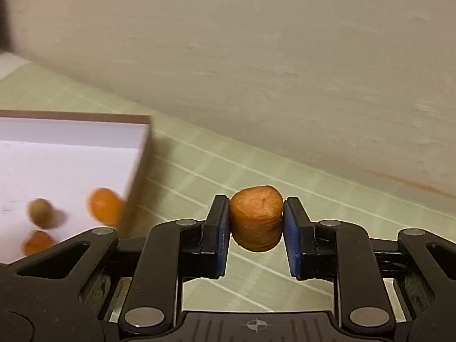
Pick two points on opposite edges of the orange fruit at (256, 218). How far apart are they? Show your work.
True size ≈ 2.3 cm
Edge pixels: (256, 186), (256, 252)
Size in the image = 252 - 186 = 66 px
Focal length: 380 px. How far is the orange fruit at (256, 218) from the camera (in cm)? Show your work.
Distance = focal length × true size / size in the image = 380 × 2.3 / 66 = 13.2 cm
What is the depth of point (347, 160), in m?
0.403
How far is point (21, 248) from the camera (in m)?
0.273
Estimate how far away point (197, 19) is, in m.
0.415
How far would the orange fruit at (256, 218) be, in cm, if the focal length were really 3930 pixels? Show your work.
Distance = focal length × true size / size in the image = 3930 × 2.3 / 66 = 137.0 cm
